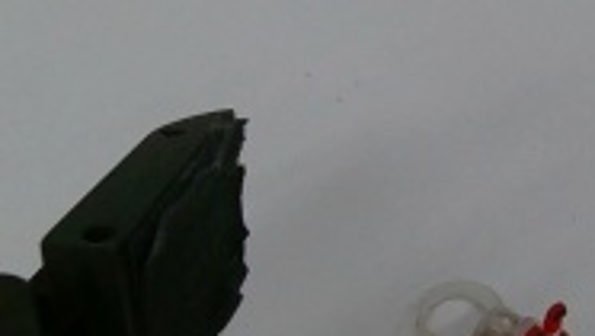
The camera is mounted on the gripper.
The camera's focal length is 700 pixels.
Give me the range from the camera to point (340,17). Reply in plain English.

About 207 millimeters from the camera.

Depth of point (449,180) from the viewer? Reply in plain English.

Roughly 176 millimeters.

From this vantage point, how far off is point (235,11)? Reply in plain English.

I'd estimate 209 millimeters.

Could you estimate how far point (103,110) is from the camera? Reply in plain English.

It's roughly 191 millimeters from the lens.

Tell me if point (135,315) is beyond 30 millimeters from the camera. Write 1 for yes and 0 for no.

1

